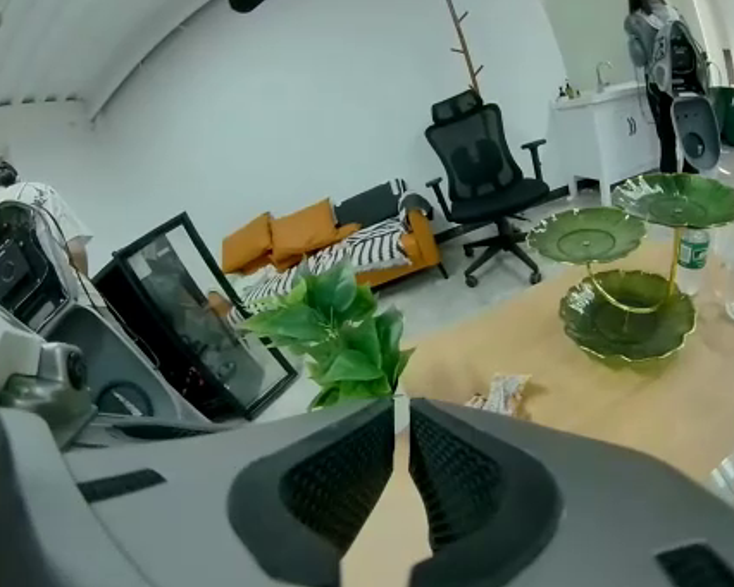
Range to the counter at pixel x=602, y=119, in m? 1.1 metres
Distance of the coat rack at pixel x=464, y=47 from the lens, in m? 1.2 metres
For this image, is pixel x=424, y=315 less than 3.2 metres away from the camera? yep
Range to pixel x=186, y=147, in m? 1.9 metres
How far into the scene is pixel x=564, y=389, counting from the camera, in m? 0.3 metres
For pixel x=497, y=100 and pixel x=481, y=396, whose distance to the camera is larger? pixel x=497, y=100
What's the z-distance of pixel x=462, y=253 from the camera, in m? 1.8 metres
Could you tell me how far apart the counter at pixel x=602, y=119 and the coat rack at pixel x=464, y=47 really are, in m? 1.0 metres
